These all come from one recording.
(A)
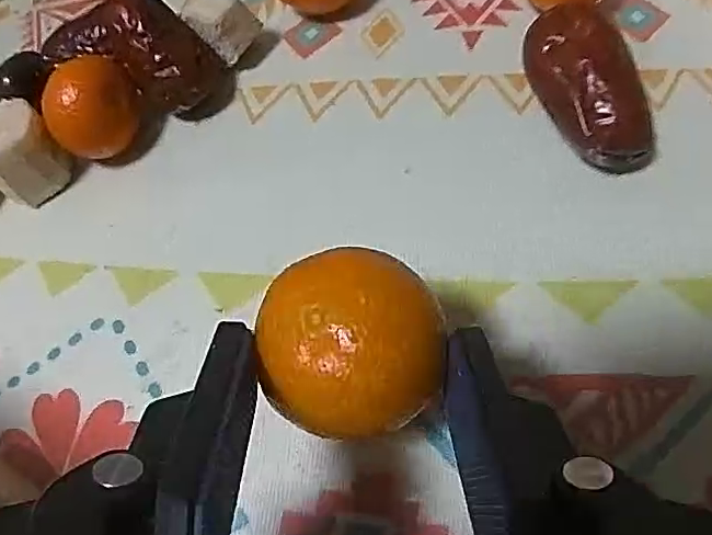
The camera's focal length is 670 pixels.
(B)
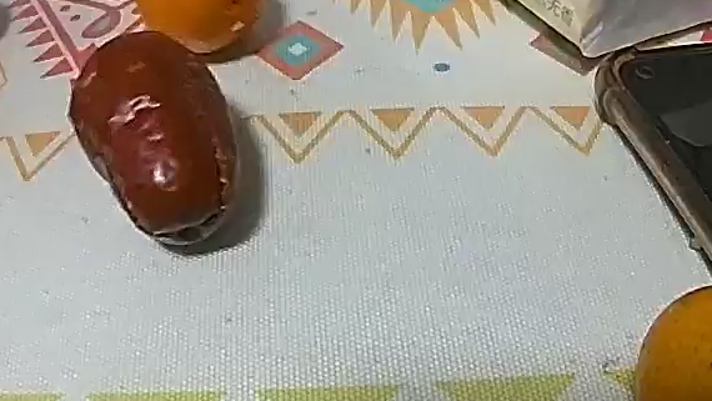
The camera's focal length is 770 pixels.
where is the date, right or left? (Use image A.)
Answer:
Right.
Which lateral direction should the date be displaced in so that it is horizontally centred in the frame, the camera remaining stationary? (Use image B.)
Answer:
Right.
